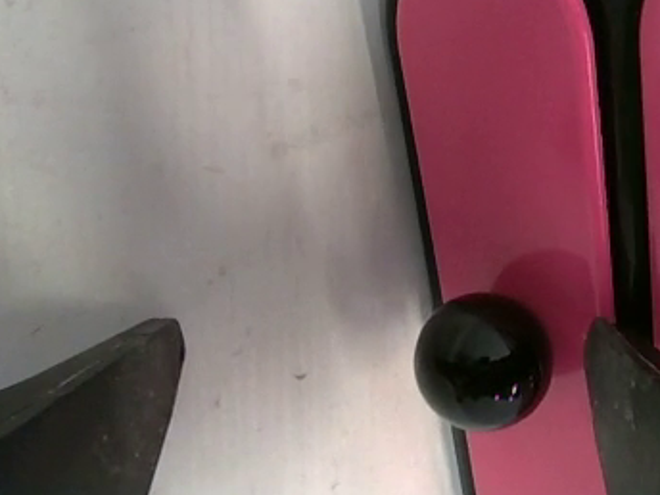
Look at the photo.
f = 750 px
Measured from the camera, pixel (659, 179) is 0.113m away.
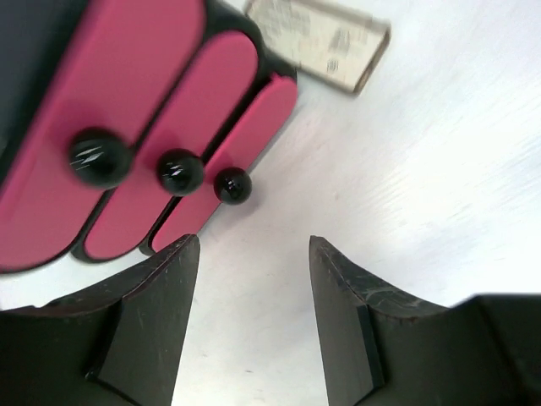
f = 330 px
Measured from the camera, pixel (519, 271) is 0.219m away.
